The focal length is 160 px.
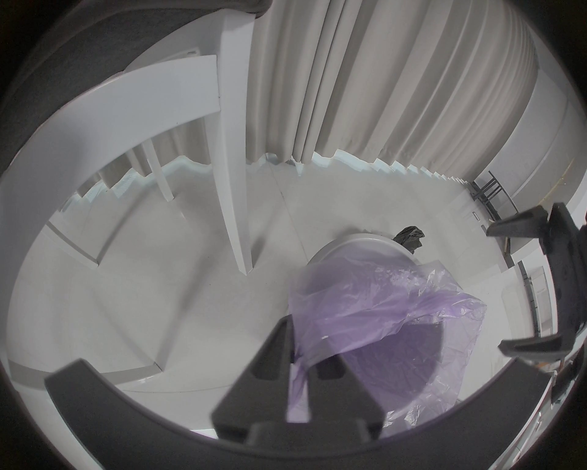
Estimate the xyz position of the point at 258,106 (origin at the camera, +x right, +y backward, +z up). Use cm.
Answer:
(-11.3, -41.2, 41.3)

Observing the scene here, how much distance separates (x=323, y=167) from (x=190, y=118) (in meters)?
0.714

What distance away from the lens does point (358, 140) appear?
0.708m

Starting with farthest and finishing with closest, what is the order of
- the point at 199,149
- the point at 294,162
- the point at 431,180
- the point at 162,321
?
the point at 431,180 → the point at 294,162 → the point at 199,149 → the point at 162,321

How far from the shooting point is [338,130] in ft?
1.954

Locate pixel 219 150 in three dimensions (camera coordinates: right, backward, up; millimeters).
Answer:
(-62, -115, 71)

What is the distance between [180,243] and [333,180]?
0.628 metres

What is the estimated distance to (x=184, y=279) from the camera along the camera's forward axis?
0.339m

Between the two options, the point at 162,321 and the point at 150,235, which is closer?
the point at 162,321

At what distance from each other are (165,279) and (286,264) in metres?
0.324

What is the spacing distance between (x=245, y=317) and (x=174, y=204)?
423mm

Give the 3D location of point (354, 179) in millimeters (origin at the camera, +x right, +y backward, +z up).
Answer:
(291, -711, 273)

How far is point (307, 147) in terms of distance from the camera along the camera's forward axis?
577mm

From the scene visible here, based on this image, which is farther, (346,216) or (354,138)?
(354,138)

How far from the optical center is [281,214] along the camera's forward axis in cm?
50.5

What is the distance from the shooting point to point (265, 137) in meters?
0.565

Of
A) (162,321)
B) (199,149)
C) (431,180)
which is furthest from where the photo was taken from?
(431,180)

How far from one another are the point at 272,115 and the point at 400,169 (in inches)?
36.15

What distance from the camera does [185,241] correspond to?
389mm

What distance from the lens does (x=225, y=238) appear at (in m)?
0.421

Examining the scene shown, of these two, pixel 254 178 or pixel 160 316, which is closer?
pixel 160 316

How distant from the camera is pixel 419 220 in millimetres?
664

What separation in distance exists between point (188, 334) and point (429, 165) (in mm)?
1781
